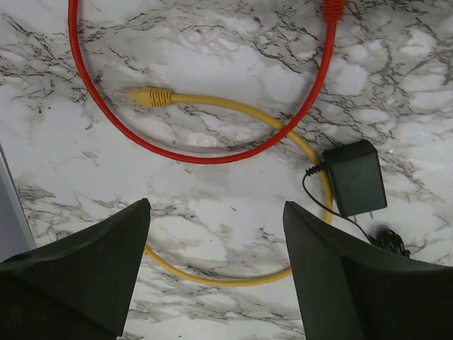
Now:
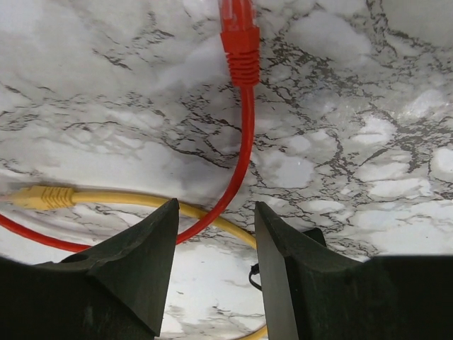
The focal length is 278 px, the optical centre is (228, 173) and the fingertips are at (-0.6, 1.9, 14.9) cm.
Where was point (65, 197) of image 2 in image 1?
[167, 94]
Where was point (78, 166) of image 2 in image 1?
[182, 65]
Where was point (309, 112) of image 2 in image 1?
[369, 24]
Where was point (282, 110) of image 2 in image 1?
[348, 22]
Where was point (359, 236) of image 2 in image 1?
[398, 151]
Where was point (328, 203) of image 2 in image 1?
[376, 113]
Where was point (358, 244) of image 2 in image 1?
[397, 159]
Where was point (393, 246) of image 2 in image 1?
[427, 164]
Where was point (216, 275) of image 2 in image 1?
[269, 189]
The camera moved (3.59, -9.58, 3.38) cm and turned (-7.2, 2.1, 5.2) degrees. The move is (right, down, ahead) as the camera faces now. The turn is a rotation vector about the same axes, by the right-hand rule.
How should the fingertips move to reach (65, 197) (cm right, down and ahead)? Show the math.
In image 1: (167, 94)
Lens distortion: small
With the camera's turn undone = (167, 94) rotated by (7.2, -2.1, -5.2) degrees = (144, 60)
Disparity in y = 60 - 197 = -137 px
Pixels from centre = 60 - 173 = -113 px
Depth = (focal length × move down - pixels from centre × move ahead) / disparity = (278 × (-9.58) - (-113) × 3.38) / (-137) = (-2663.24 - (-381.94)) / (-137) = -2281.3 / (-137) = 16.7 cm
Right of the camera = (x - centre x) × depth / focal length = (65 - 228) × 16.7 / 278 = -9.8 cm
Down from the camera = (y - centre y) × depth / focal length = (197 - 173) × 16.7 / 278 = 1.4 cm
From the fingertips = (right, down, depth) - fingertips = (-9.8, 1.4, 16.7) - (-0.6, 1.9, 14.9) = (-9.2, -0.5, 1.8) cm
Between the fingers? no
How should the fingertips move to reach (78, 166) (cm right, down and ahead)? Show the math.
In image 1: (182, 65)
Lens distortion: small
With the camera's turn undone = (182, 65) rotated by (7.2, -2.1, -5.2) degrees = (156, 27)
Disparity in y = 27 - 166 = -139 px
Pixels from centre = 27 - 173 = -146 px
Depth = (focal length × move down - pixels from centre × move ahead) / disparity = (278 × (-9.58) - (-146) × 3.38) / (-139) = (-2663.24 - (-493.48)) / (-139) = -2169.76 / (-139) = 15.6 cm
Right of the camera = (x - centre x) × depth / focal length = (78 - 228) × 15.6 / 278 = -8.4 cm
Down from the camera = (y - centre y) × depth / focal length = (166 - 173) × 15.6 / 278 = -0.4 cm
From the fingertips = (right, down, depth) - fingertips = (-8.4, -0.4, 15.6) - (-0.6, 1.9, 14.9) = (-7.8, -2.3, 0.7) cm
Between the fingers? no
